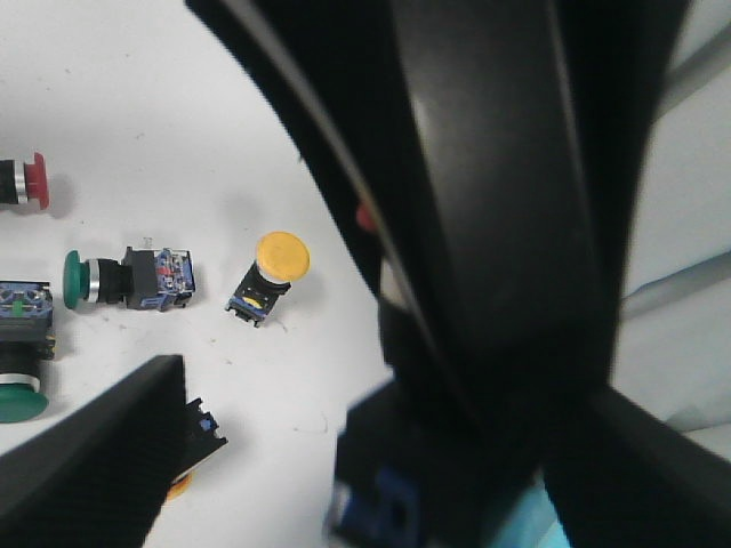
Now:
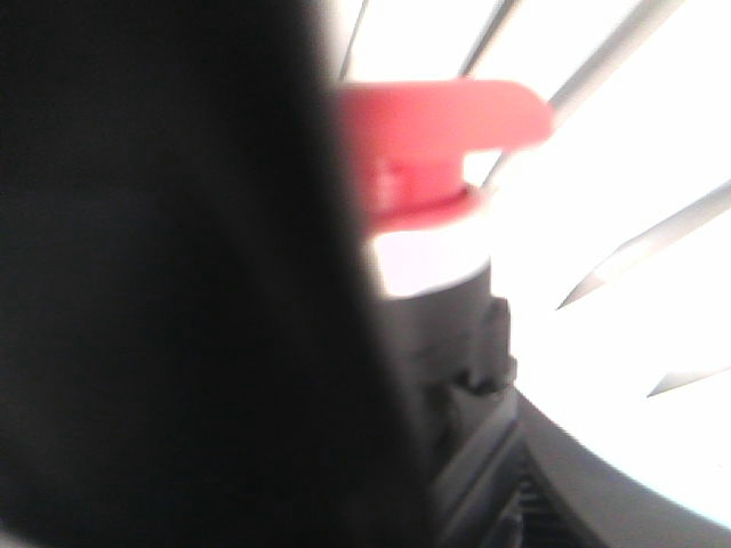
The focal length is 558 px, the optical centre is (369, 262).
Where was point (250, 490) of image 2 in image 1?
on the gripper
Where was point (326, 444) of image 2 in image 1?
on the gripper
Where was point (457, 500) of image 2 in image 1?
on the gripper
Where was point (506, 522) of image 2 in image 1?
on the gripper
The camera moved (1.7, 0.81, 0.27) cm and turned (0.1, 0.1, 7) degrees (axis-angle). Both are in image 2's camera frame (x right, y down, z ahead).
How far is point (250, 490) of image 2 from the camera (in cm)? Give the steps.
Same point in image 1: it moves with the camera, so can't triangulate
Estimated depth ≈ 6.8 cm
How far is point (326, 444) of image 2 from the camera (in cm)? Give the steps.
Same point in image 1: it moves with the camera, so can't triangulate
Estimated depth ≈ 5.9 cm
